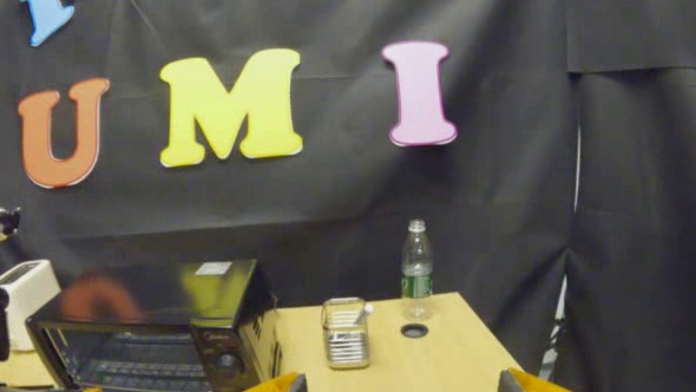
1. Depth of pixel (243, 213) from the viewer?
It's 0.900 meters away.
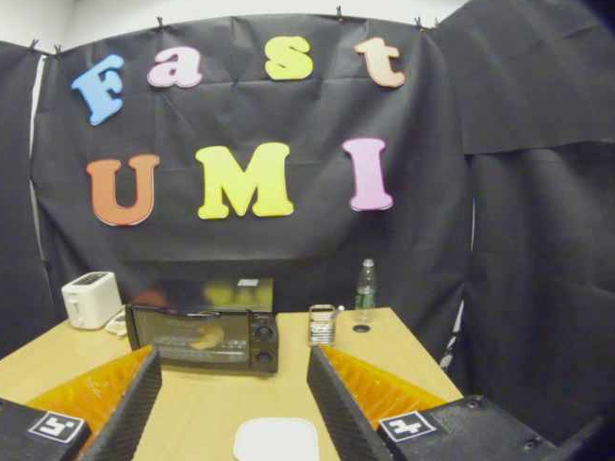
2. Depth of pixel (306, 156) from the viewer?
It's 1.130 meters away.
